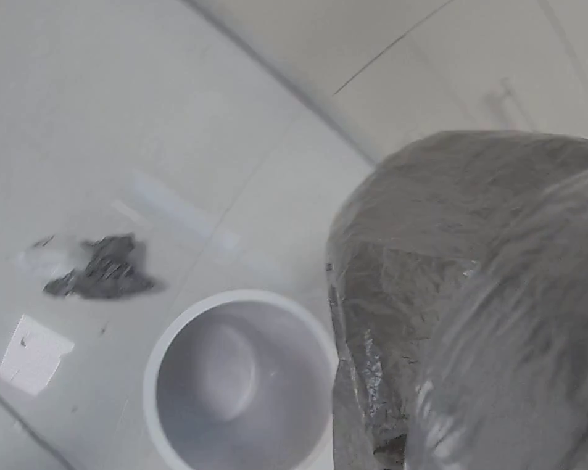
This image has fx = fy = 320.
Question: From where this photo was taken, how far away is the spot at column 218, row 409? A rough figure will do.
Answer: 53 centimeters

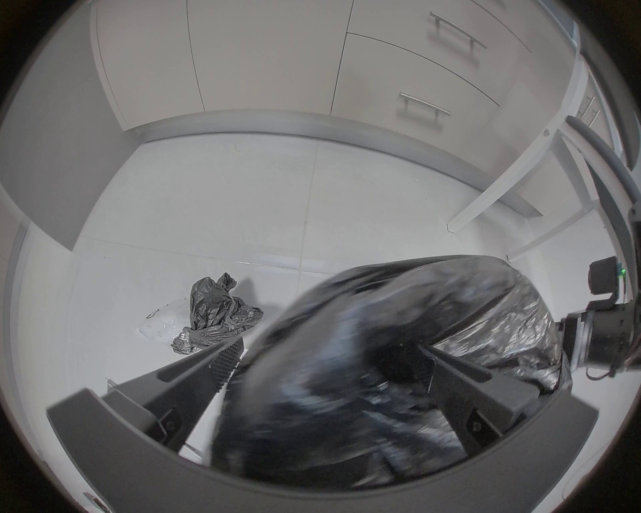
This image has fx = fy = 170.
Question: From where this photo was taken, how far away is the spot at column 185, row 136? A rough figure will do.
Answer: 47 centimeters

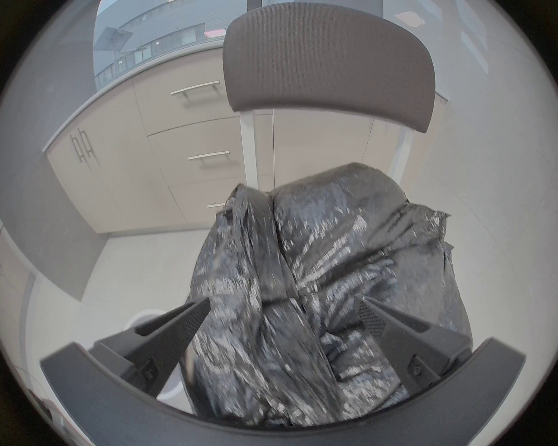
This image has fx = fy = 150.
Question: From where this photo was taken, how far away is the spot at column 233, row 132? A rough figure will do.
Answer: 44 centimeters

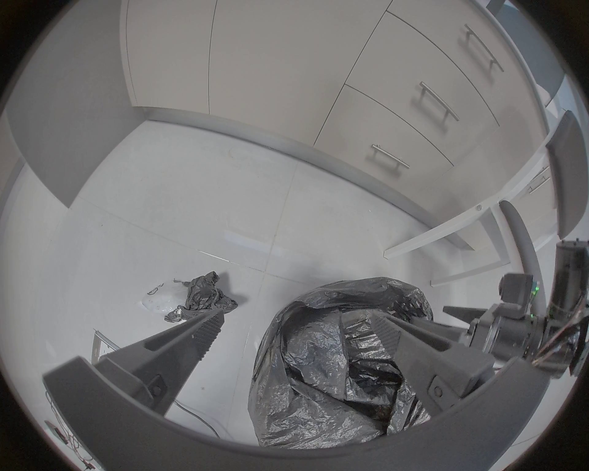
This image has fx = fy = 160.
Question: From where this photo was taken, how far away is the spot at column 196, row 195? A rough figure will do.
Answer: 42 centimeters

